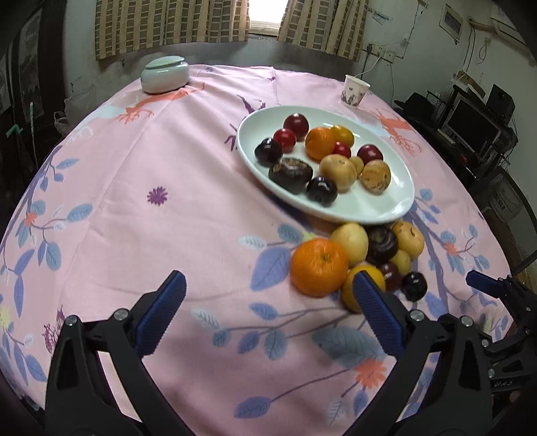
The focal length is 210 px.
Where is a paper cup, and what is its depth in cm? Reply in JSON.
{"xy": [355, 88], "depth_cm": 43.0}
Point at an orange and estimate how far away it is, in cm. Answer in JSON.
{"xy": [319, 264], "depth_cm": 14.2}
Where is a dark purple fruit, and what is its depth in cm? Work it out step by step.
Location: (321, 189)
Edge pixels: (308, 184), (336, 197)
Apparent size = sqrt((336 - 308)**2 + (197 - 184)**2) = 31 px
Physical size ~ 3.3 cm
Depth = focal length * physical size / apparent size = 210 * 3.3 / 31 = 22.4 cm
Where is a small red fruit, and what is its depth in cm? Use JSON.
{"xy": [340, 149], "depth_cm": 26.3}
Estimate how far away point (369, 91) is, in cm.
64.3
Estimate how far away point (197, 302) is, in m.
0.144
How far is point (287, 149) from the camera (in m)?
0.266
